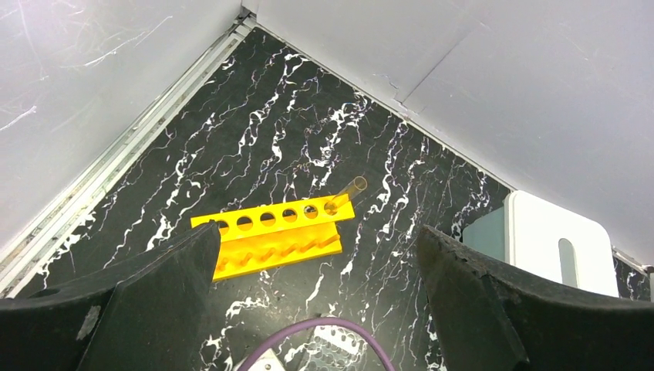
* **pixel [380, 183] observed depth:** 650 mm.
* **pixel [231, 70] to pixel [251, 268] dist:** 375 mm.
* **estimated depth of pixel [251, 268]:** 501 mm.
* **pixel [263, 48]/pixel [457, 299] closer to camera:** Pixel [457, 299].
